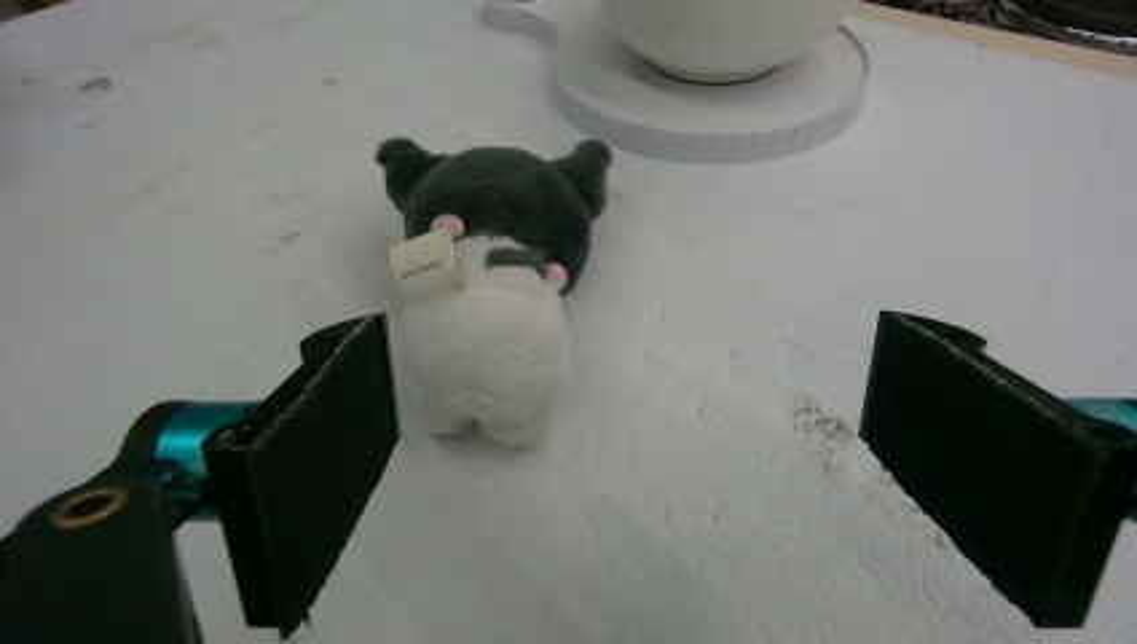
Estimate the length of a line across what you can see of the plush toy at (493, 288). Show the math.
Real size ≈ 9.3 cm
Edges: (493, 148), (493, 438)
Size in pixels = 438 − 148 = 290 px
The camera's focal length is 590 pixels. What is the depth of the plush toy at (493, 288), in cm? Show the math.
Distance = focal length × real size / size in pixels = 590 × 9.3 / 290 = 18.9 cm
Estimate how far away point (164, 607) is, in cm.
4.5
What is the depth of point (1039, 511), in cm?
6.8
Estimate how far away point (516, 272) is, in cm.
15.5
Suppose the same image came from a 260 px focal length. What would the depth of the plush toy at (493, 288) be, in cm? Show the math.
Distance = focal length × real size / size in pixels = 260 × 9.3 / 290 = 8.3 cm
